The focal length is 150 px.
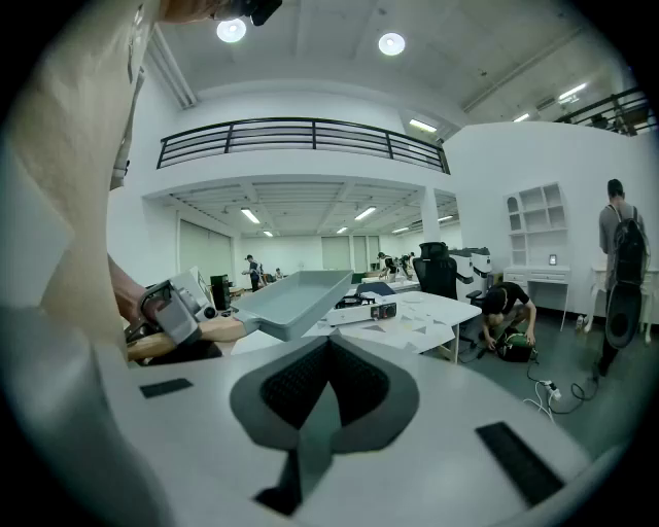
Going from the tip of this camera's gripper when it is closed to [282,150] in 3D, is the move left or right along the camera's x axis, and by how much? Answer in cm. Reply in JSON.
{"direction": "left", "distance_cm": 72.4}

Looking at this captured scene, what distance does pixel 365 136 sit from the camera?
2509 mm

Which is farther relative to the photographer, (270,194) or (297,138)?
(270,194)

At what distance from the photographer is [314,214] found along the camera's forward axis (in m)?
4.89

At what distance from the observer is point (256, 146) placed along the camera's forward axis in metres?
2.16

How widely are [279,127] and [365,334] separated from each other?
3.26 metres

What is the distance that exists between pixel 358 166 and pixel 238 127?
2.30 m

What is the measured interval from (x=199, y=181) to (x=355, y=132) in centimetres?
286.5

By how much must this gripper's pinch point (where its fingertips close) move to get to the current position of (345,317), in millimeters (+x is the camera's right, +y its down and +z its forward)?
(77, 204, 571)

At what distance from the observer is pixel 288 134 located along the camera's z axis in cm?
222.2

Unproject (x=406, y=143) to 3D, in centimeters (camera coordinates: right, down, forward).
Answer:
(162.2, -250.0, 265.9)

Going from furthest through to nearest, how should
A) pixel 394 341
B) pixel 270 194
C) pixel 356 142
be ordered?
pixel 270 194 > pixel 356 142 > pixel 394 341

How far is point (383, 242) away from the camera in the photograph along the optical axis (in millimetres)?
7054

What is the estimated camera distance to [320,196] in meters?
3.55

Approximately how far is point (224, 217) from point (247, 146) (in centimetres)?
303.5

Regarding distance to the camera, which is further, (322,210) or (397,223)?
(397,223)

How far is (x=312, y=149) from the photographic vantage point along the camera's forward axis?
213.5 centimetres

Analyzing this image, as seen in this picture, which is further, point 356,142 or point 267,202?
point 267,202

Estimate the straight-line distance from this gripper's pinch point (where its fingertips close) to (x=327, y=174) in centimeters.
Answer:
251.5

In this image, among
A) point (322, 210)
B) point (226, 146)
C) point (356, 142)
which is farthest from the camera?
point (322, 210)

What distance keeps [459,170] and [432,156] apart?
0.71 metres

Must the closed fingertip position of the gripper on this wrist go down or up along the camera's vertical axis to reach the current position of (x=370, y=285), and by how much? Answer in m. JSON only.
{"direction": "down", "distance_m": 0.173}

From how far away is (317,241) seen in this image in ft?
22.53

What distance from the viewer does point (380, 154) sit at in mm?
2600

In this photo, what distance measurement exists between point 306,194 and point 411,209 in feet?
11.39

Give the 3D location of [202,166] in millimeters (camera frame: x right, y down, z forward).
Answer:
(-2031, -1505, 1830)

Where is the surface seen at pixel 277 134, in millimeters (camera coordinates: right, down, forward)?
(-911, -2196, 2186)
